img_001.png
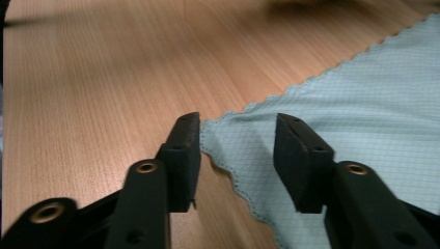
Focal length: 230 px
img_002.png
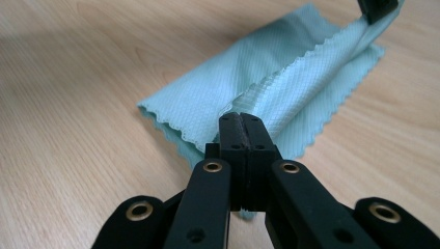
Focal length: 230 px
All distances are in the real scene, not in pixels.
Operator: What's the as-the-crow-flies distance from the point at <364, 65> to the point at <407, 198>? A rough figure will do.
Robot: 5 inches.
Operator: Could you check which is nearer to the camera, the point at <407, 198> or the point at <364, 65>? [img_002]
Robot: The point at <407, 198>.
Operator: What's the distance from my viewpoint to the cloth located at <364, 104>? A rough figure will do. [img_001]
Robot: 5 inches.
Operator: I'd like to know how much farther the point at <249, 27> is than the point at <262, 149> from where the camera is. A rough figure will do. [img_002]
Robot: 7 inches.
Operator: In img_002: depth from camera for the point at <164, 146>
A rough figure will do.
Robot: 6 inches.
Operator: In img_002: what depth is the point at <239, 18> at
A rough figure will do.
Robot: 10 inches.
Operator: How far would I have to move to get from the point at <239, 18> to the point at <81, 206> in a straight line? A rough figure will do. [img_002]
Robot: 10 inches.
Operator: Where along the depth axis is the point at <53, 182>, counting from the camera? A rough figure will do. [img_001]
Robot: 4 inches.
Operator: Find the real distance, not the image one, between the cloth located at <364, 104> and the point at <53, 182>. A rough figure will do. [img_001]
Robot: 7 inches.
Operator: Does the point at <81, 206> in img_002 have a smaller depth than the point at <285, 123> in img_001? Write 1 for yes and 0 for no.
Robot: 0
